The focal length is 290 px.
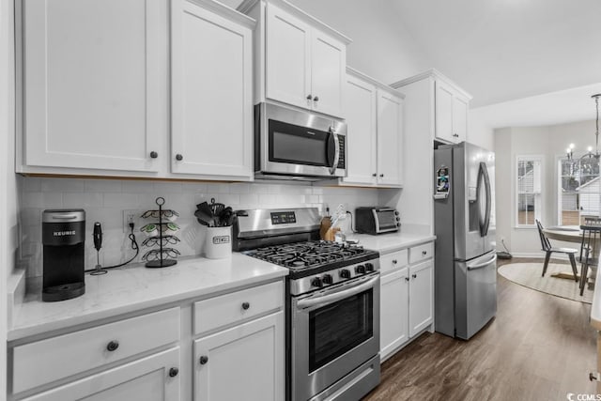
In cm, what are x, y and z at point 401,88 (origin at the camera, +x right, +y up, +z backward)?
(112, 124, -322)

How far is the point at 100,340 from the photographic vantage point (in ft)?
3.34

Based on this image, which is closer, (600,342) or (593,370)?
(600,342)

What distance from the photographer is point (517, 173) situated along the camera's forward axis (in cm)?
664

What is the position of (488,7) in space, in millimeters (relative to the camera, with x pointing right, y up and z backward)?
(2045, 2091, -3154)

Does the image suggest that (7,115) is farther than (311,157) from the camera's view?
No

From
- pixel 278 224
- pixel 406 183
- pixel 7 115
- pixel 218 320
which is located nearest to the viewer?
pixel 7 115

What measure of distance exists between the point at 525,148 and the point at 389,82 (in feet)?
16.6

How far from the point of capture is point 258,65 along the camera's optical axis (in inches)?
73.0

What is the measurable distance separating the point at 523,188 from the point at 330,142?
6.58 metres

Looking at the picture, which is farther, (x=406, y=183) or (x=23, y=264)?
(x=406, y=183)

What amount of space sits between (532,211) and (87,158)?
8134 mm

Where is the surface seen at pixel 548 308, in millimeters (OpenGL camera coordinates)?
(3010, -1309, -3520)

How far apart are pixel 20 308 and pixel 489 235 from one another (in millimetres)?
3731

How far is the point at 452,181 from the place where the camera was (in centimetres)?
282

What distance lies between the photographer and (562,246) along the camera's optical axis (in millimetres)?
6328

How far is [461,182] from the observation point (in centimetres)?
275

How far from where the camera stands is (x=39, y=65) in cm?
117

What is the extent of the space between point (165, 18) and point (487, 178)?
10.4ft

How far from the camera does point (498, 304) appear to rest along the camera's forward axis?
3.67 m

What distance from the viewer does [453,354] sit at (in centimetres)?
251

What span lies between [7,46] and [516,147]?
8.22m

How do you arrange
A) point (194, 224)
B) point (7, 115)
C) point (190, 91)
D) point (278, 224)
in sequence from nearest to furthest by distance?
1. point (7, 115)
2. point (190, 91)
3. point (194, 224)
4. point (278, 224)
